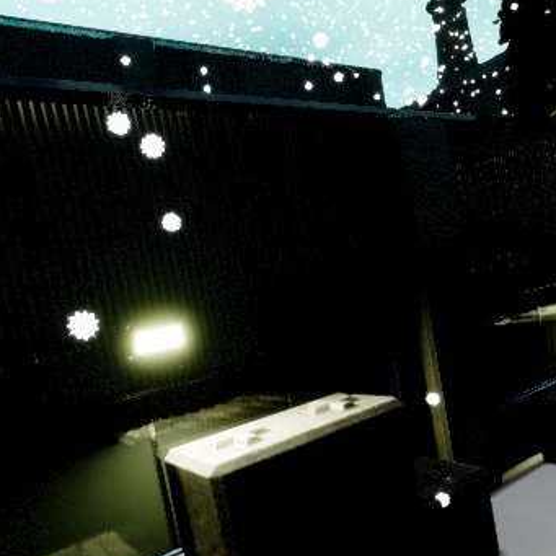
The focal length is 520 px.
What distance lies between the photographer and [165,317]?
4.74m

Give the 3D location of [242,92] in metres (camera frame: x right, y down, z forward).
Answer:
(-0.98, -5.08, 15.38)

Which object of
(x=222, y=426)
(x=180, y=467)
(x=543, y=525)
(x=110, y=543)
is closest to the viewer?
(x=180, y=467)

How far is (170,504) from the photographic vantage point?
180 inches

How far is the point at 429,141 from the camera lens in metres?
6.76

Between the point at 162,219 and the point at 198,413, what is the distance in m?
1.83

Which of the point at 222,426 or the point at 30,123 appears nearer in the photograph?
the point at 30,123

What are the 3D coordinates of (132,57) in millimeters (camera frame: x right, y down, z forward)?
(-3491, -5213, 13503)

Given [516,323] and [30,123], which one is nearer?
[30,123]

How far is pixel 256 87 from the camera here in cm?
1569

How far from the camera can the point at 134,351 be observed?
439cm

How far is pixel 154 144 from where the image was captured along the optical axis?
3829mm

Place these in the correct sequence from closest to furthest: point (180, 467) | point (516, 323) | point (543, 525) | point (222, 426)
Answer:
1. point (180, 467)
2. point (222, 426)
3. point (543, 525)
4. point (516, 323)

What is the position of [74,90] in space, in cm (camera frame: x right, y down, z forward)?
(-159, -143, 436)

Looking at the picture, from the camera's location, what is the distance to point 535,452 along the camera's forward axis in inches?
299

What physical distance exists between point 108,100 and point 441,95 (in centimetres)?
3745

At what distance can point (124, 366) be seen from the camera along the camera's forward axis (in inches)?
176

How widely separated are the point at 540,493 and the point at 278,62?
45.3ft

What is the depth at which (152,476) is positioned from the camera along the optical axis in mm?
4557

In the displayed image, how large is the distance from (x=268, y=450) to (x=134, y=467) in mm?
1443

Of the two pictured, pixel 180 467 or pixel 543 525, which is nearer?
pixel 180 467

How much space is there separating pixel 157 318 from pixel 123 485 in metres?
1.48

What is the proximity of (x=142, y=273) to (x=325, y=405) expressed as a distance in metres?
2.01
